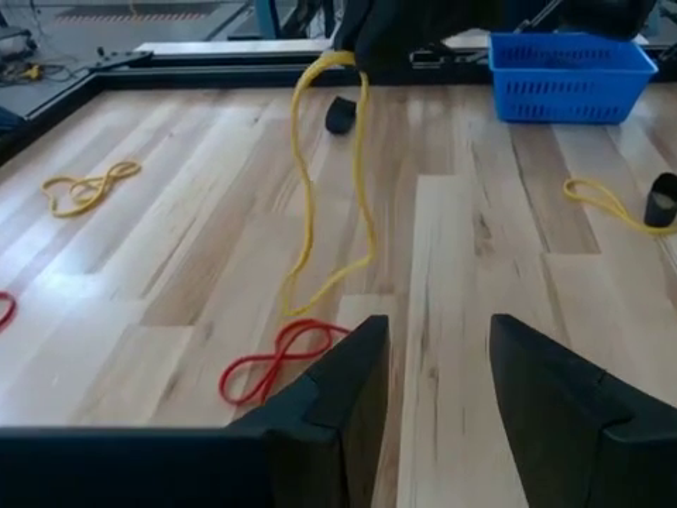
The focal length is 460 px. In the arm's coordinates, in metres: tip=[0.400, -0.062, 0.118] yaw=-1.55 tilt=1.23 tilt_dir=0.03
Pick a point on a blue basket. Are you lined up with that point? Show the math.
Blue basket: pixel (571, 76)
Going straight down, the gripper lands: below the picture
Error right in the picture ≈ 0.144 m
Error up in the picture ≈ 0.358 m
Picture right, in the arm's axes = (cos(yaw), sin(yaw)) = (cos(-1.55), sin(-1.55)) = (0.021, -1.000)
Picture up, in the arm's axes = (-sin(yaw), cos(yaw)) = (1.000, 0.021)
Move = error right · picture right + error up · picture up = 0.144 · (0.021, -1.000) + 0.358 · (1.000, 0.021) = (0.361, -0.136) m
New position = tip + move = (0.400, -0.062) + (0.361, -0.136) = (0.761, -0.198) m
Length of the move = √(0.361² + (-0.136)²) = 0.386 m
Lined up (within 0.02 m)? 0.386 ≥ 0.02, so no
